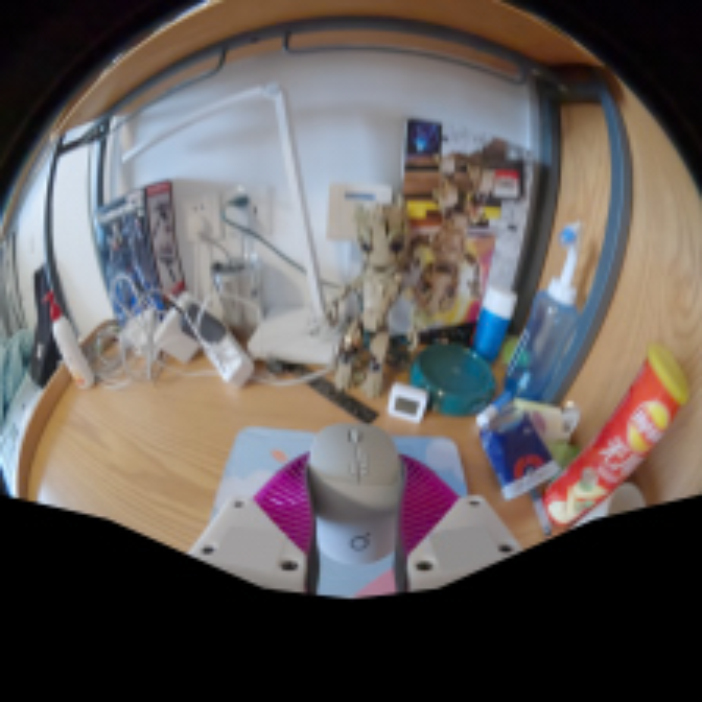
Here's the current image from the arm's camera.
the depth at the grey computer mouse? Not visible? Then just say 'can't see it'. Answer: Roughly 11.9 cm from the viewpoint.
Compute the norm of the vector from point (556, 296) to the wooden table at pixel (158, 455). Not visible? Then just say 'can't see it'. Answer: The distance is about 52.5 cm.
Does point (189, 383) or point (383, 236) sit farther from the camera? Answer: My answer is point (189, 383).
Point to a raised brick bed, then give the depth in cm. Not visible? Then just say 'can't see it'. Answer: can't see it
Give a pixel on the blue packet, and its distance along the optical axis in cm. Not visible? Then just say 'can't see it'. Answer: (518, 440), 26.5 cm
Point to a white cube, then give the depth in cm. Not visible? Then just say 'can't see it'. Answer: (408, 399), 31.6 cm
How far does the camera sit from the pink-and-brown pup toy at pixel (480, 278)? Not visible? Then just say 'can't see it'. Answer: can't see it
